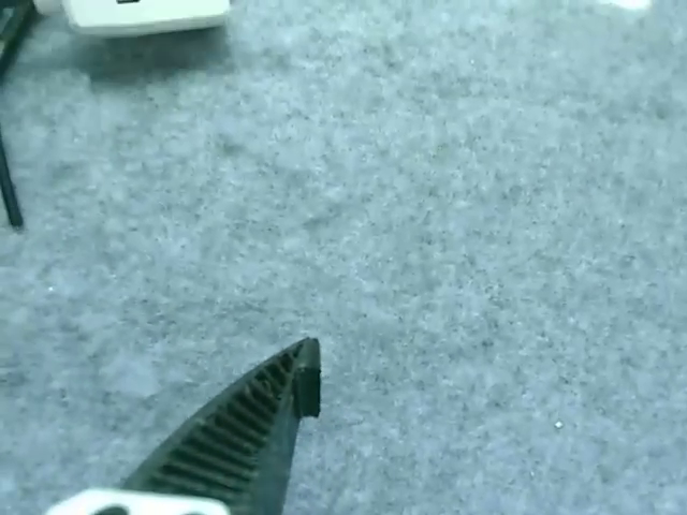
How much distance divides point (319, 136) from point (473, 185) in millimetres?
57

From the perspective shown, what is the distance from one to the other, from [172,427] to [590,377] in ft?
0.43

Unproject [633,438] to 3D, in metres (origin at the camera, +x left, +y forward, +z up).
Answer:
(-0.091, 0.158, -0.059)

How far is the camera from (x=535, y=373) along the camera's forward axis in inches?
6.24

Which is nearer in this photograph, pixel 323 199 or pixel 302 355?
pixel 302 355

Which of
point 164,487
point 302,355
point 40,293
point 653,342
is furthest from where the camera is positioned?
point 653,342

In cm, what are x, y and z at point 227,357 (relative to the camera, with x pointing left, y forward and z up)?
(3.9, 14.5, -3.0)

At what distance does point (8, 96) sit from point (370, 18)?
12.7cm

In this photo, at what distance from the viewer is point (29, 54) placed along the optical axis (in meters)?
0.16

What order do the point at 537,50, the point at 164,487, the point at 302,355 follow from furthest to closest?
the point at 537,50, the point at 302,355, the point at 164,487

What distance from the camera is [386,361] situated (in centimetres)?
15.2

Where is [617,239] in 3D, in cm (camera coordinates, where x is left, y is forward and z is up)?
(-9.5, 17.6, 0.7)

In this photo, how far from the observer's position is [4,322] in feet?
0.46

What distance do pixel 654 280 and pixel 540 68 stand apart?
9.0 cm

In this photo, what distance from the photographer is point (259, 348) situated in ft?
0.48

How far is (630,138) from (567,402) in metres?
0.10

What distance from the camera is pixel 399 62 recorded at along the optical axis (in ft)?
0.59

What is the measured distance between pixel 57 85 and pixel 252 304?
0.317 feet

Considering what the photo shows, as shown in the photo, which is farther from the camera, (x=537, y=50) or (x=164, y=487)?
(x=537, y=50)

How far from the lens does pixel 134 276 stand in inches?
5.78

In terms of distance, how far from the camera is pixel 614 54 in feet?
0.65

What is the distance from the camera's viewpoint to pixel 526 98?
0.606ft

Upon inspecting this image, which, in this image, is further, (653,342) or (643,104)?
(643,104)
